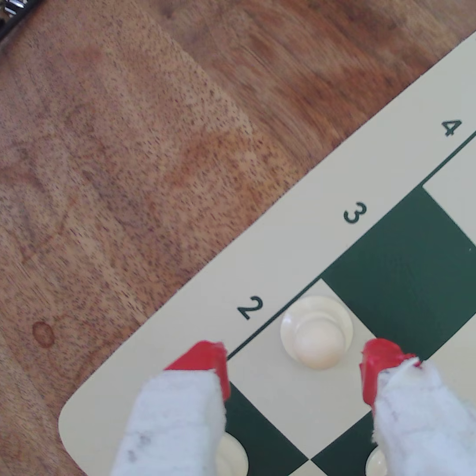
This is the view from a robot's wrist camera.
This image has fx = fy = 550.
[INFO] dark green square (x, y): (412, 274)
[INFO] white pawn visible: Yes.
